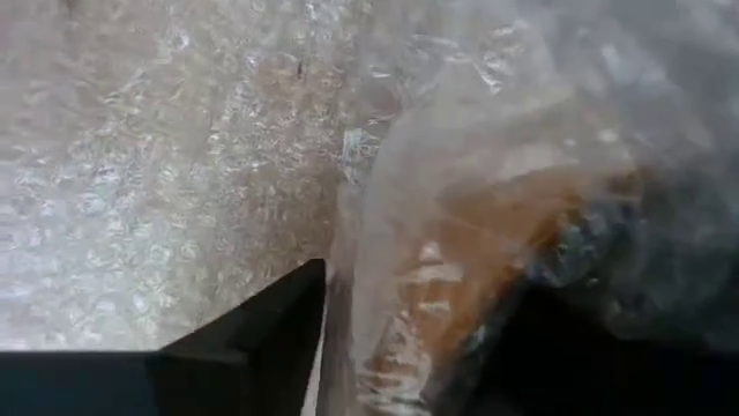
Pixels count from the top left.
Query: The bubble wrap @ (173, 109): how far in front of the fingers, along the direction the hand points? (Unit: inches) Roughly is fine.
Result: approx. 1 in
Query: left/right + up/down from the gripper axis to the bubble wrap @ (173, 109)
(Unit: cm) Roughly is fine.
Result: 8 cm left, then 5 cm up
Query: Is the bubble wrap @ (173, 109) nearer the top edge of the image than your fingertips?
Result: yes
